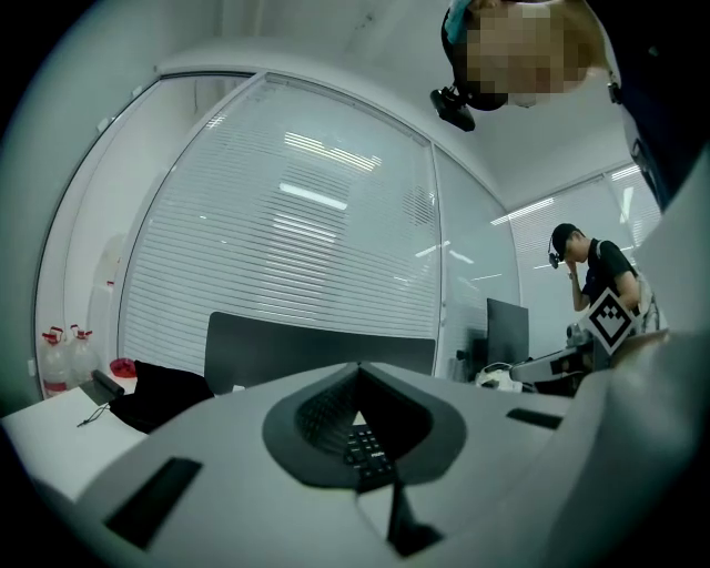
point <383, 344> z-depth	20.3 inches.
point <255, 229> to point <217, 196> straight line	7.1 inches.
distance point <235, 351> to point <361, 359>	13.9 inches.
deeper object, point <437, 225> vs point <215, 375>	Point <437, 225>.
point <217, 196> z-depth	16.1 inches.
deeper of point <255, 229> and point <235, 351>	Point <255, 229>.
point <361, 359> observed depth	19.0 inches.
